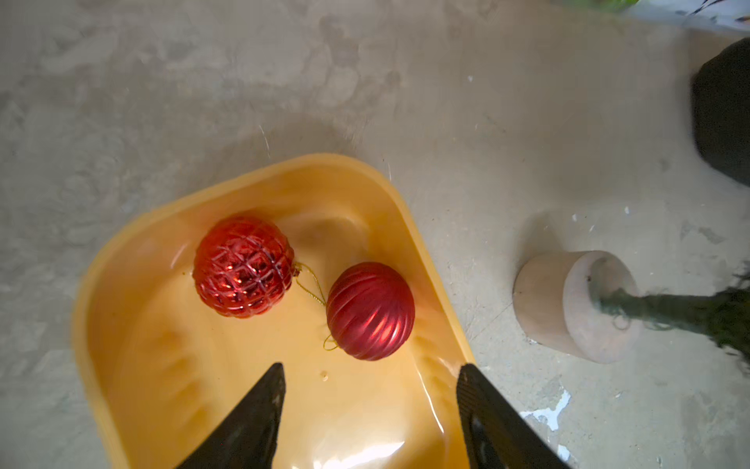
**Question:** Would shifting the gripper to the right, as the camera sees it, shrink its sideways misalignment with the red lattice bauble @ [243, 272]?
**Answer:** no

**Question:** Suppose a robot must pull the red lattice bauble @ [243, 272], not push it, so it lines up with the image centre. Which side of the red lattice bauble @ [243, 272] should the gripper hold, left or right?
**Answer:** right

